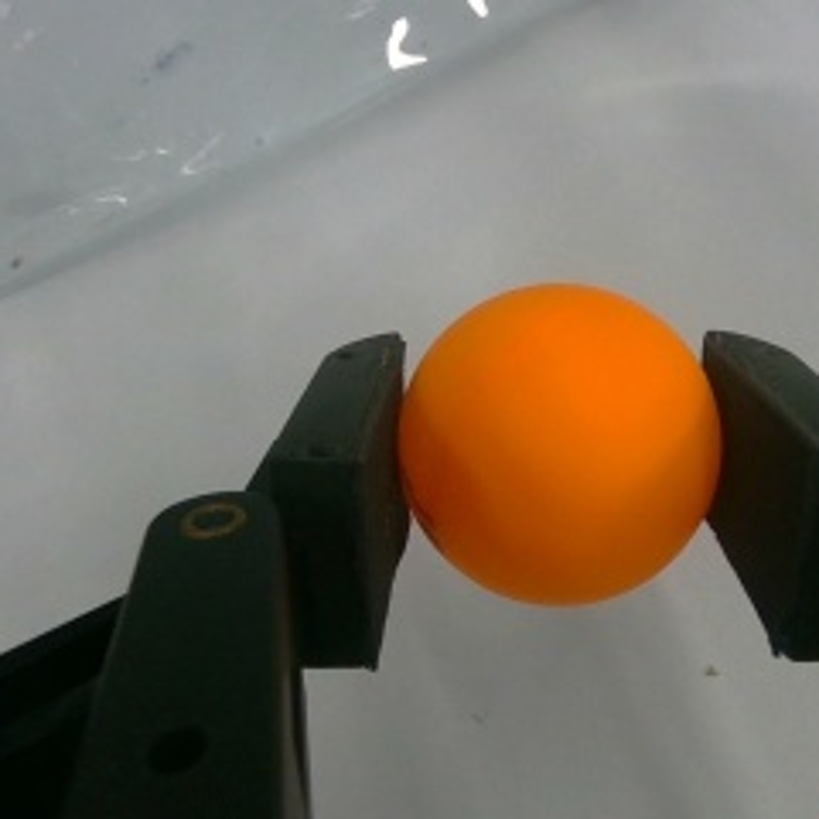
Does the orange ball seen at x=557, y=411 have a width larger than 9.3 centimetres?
nope
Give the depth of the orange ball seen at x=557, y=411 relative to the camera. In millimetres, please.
87 millimetres
